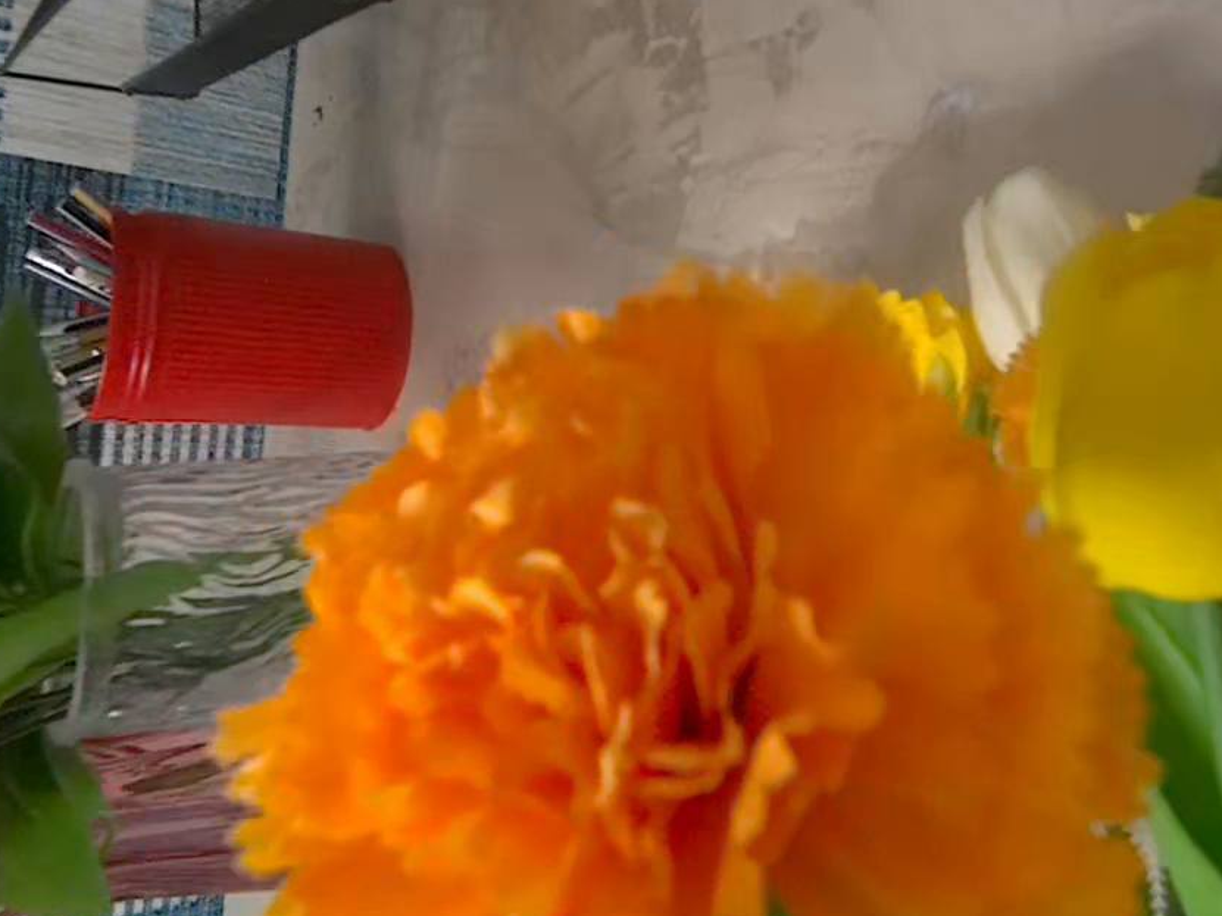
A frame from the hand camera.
Q1. If this photo were mirrored left to right, would the red pencil pot near column 262, row 327 end up on the right half?
A1. Yes

Q2. Of the two sideways gaps around the red pencil pot near column 262, row 327, is the gap to the left border the larger one?
A2. No

